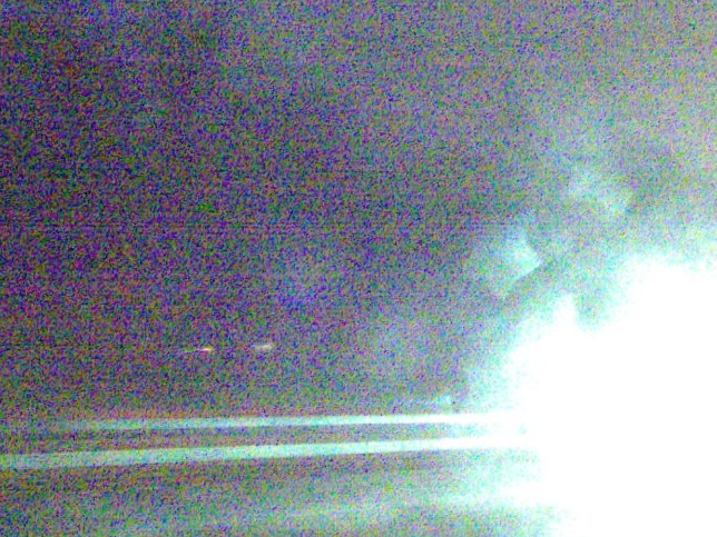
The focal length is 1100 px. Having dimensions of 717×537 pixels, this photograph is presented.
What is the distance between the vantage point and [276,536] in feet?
37.6

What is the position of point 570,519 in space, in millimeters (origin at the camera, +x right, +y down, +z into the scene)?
(2417, 2764, 12181)

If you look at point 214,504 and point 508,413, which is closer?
point 214,504

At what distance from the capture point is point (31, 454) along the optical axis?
14342mm

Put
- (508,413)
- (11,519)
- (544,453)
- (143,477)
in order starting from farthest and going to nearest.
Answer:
(508,413) > (544,453) > (143,477) > (11,519)

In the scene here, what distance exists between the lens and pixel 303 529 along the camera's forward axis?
40.0 ft

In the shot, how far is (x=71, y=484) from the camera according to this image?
14.6m

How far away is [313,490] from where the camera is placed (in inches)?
668

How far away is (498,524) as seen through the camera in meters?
12.5

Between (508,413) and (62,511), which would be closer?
(62,511)

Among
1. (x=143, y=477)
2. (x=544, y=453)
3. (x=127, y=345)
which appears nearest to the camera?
(x=143, y=477)

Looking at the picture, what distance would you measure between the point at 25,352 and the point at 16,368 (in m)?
0.60

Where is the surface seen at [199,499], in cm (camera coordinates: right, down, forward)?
(-224, 321, 1595)

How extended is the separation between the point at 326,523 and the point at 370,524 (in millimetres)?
495

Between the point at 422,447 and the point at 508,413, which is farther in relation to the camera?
the point at 508,413

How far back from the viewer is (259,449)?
16.4 m

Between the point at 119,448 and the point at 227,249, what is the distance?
42129 mm

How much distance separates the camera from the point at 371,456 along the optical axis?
17.6m

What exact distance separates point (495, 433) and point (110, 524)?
28.4 ft

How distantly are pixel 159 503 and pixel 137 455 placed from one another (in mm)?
717

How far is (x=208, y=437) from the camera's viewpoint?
632 inches

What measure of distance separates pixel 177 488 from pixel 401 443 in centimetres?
402

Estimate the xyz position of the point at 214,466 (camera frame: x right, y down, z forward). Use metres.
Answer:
(-2.01, 2.73, 15.86)
